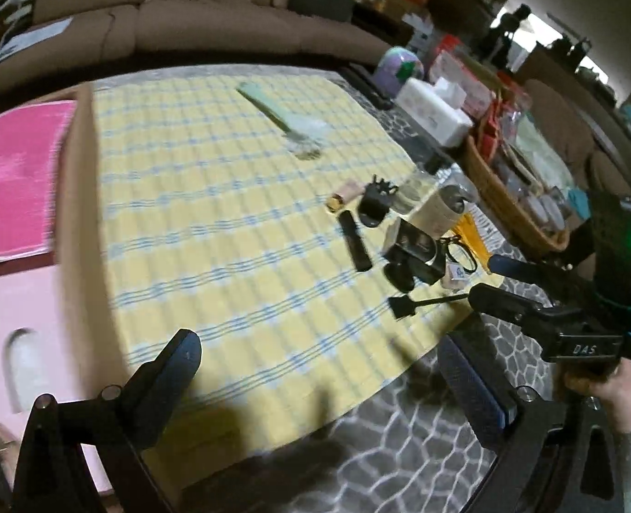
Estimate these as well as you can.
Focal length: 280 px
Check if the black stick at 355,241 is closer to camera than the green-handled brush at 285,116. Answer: yes
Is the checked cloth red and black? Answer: No, it's yellow with blue and white lines.
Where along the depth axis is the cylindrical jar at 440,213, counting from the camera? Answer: 0.314 metres
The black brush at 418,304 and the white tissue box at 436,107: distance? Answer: 0.439 metres
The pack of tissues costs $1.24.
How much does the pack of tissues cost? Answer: It costs $1.24.
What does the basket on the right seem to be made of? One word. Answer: Wicker
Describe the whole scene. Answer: A checked cloth is spread over a grey patterned surface, with a cluster of small, mostly dark items on its right side and a pale green-handled item near the top. A full basket and a white tissue box sit to the right, with a brown sofa behind. Black gripper parts reach in from the bottom and right edges.
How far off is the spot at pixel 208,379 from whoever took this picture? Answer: 0.186 metres
